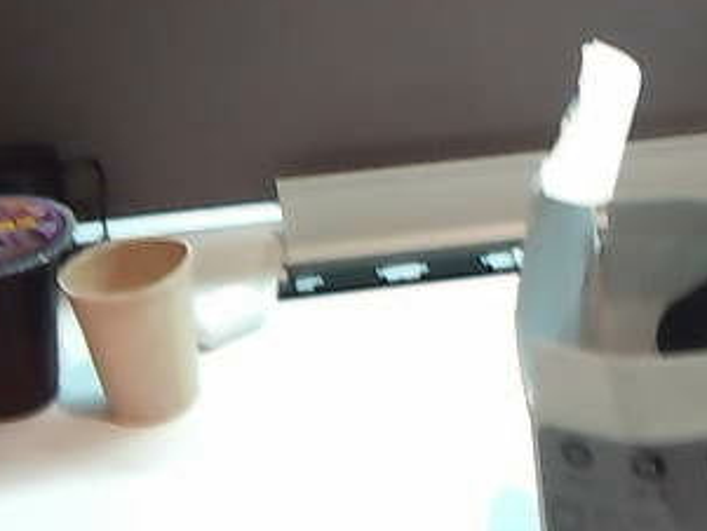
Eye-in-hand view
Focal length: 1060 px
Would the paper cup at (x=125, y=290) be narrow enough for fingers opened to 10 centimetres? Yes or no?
yes
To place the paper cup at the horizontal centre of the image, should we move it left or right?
right
